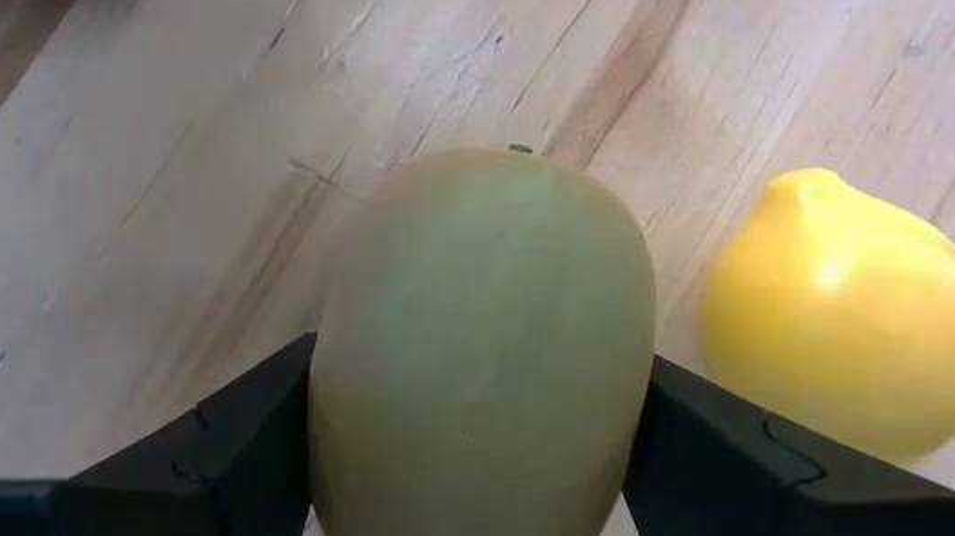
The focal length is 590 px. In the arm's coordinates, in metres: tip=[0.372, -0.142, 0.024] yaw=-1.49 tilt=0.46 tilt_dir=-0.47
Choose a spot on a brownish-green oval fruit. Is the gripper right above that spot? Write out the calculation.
Brownish-green oval fruit: at (481, 370)
Where the gripper would land: (460, 371)
Gap right in the image: about -0.010 m, ignoring height (the point only appears right of the landing spot because of the viewpoint)
Gap up in the image: about 0.005 m
Image right, in the arm's axes = (cos(yaw), sin(yaw)) = (cos(-1.49), sin(-1.49)) = (0.081, -0.997)
Image up, in the arm's axes = (-sin(yaw), cos(yaw)) = (0.997, 0.081)
Move = gap right * image right + gap up * image up = -0.010 * (0.081, -0.997) + 0.005 * (0.997, 0.081) = (0.004, 0.010) m
Goal = tip + move = (0.372, -0.142) + (0.004, 0.010) = (0.376, -0.132) m
Length of the move = sqrt(0.004^2 + 0.010^2) = 0.011 m
Lined up (within 0.02 m)? 0.011 < 0.02, so yes
